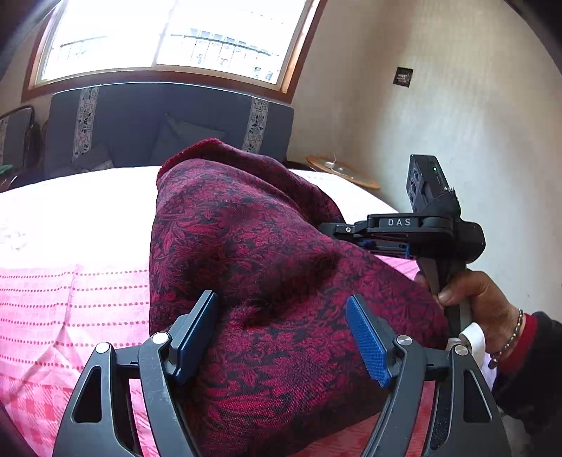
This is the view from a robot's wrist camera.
Weighing point [244, 64] against point [156, 336] for camera distance, the nearer is point [156, 336].
Between point [455, 166] and point [328, 278], the nearer to the camera turns out to be point [328, 278].
Point [180, 81] lies at roughly 0.953m from the camera.
The depth of point [320, 372] is 0.088m.
The distance between the lens and point [257, 60] is 1.267m.
The distance separating point [244, 64] and point [257, 60] is roughly 0.119m.
